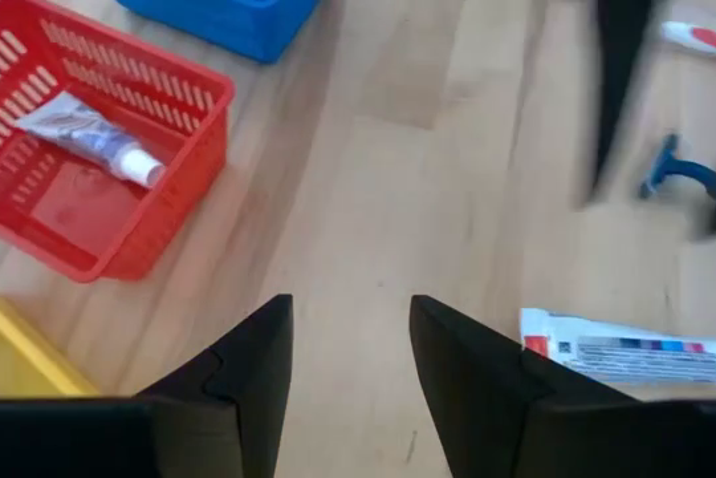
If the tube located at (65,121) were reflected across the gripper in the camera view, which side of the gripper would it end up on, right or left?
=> Right
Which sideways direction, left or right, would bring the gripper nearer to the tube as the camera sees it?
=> Left
